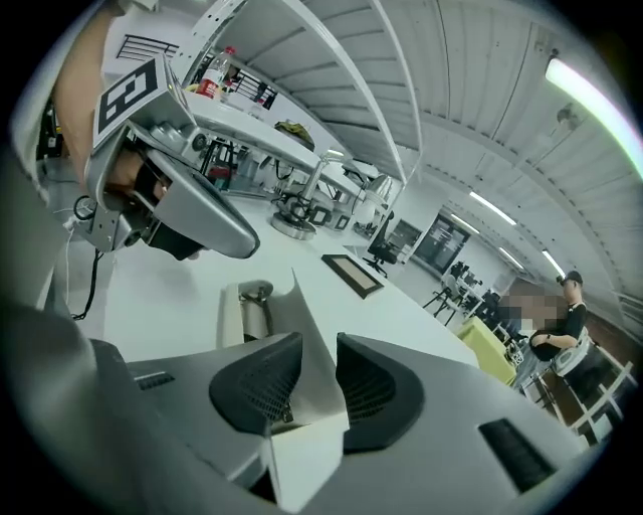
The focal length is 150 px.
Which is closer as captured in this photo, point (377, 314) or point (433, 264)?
point (377, 314)

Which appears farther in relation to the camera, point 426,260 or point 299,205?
point 426,260

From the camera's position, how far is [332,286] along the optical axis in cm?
29.9

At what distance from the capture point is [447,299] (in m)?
2.04

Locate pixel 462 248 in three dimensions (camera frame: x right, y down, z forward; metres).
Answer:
(4.287, -0.258, 3.632)

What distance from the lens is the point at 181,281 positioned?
146 mm

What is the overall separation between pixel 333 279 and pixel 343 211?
3.389 feet

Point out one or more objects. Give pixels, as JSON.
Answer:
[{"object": "grey rectangular glasses case", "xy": [246, 311]}]

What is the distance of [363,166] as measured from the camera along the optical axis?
964 millimetres

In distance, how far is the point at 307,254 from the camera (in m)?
0.37

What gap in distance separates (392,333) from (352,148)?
1.58m

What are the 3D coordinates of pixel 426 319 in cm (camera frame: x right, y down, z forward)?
(29.1, 17.3, 35.6)

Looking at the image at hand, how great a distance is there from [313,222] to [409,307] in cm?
87.5

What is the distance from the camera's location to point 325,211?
1.10 meters

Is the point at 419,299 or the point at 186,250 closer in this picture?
the point at 186,250

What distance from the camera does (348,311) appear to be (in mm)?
253

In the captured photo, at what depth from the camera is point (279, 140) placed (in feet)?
1.31

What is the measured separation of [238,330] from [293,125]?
3.300 ft
